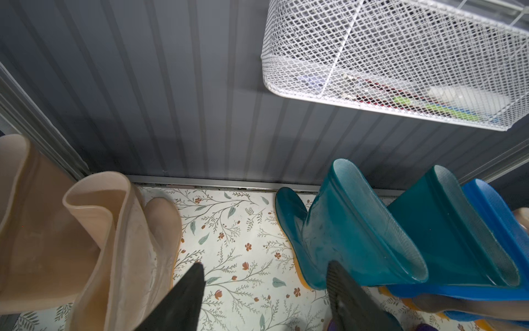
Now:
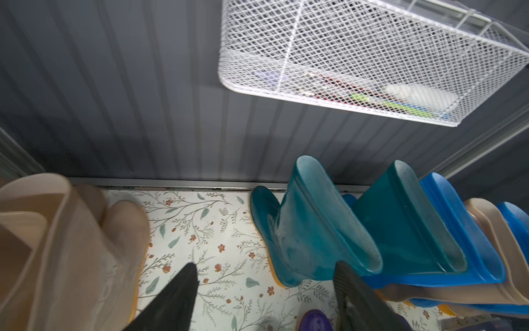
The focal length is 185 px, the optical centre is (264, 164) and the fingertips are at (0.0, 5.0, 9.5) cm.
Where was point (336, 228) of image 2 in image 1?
[377, 233]
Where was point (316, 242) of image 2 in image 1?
[351, 246]
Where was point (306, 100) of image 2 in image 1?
[349, 104]
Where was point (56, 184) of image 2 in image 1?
[118, 181]
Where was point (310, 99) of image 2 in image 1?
[353, 103]
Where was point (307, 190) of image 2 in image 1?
[345, 194]
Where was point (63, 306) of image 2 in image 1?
[126, 293]
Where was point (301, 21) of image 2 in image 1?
[356, 27]
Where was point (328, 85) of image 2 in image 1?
[367, 88]
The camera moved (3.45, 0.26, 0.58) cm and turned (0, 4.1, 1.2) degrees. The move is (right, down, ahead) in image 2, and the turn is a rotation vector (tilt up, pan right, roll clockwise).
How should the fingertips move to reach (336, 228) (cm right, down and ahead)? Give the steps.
Same point in image 1: (377, 233)
Lens distortion: small
Without the rotation = (377, 233) rotated by (0, -4.1, -1.2) degrees = (361, 228)
Shift in x = 361 - 336 = 25 px
Pixels from centre = 361 - 264 = 97 px
Depth = (focal length × move right - pixels from centre × move ahead) / shift = (185 × 3.45 - 97 × 0.58) / 25 = (638.25 - 56.26) / 25 = 581.99 / 25 = 23.3 cm
Right of the camera ≈ 9.1 cm
Down from the camera ≈ 7.4 cm
From the fingertips = (right, down, depth) - fingertips = (9.1, 7.4, 23.3) - (0.0, 5.0, 9.5) = (9.1, 2.4, 13.8) cm
Between the fingers? no
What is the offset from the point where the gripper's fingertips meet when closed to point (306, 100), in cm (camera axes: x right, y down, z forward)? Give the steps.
Same point in image 1: (349, 104)
Lens distortion: small
Without the rotation = (349, 104) rotated by (0, -4.1, -1.2) degrees = (332, 104)
Shift in x = 332 - 306 = 26 px
Pixels from centre = 332 - 264 = 68 px
Depth = (focal length × move right - pixels from centre × move ahead) / shift = (185 × 3.45 - 68 × 0.58) / 26 = (638.25 - 39.44) / 26 = 598.81 / 26 = 23.0 cm
Right of the camera ≈ 5.2 cm
Down from the camera ≈ -7.5 cm
From the fingertips = (right, down, depth) - fingertips = (5.2, -7.5, 23.0) - (0.0, 5.0, 9.5) = (5.2, -12.5, 13.5) cm
Between the fingers? no
